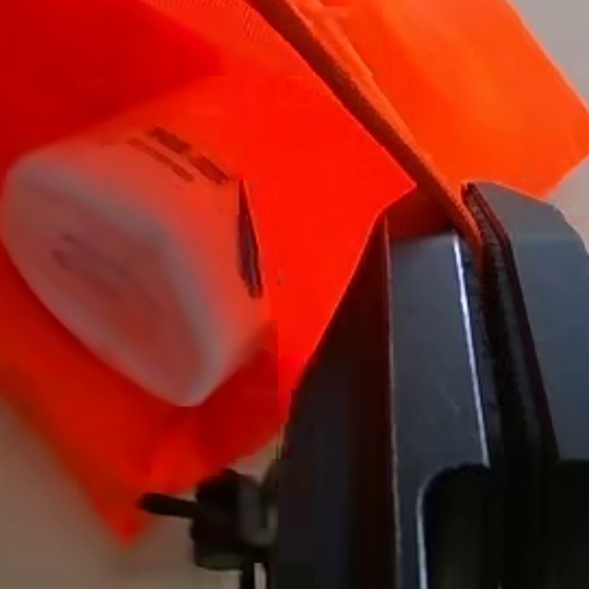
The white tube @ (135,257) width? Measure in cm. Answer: 4.1 cm
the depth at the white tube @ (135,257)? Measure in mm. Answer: 119 mm
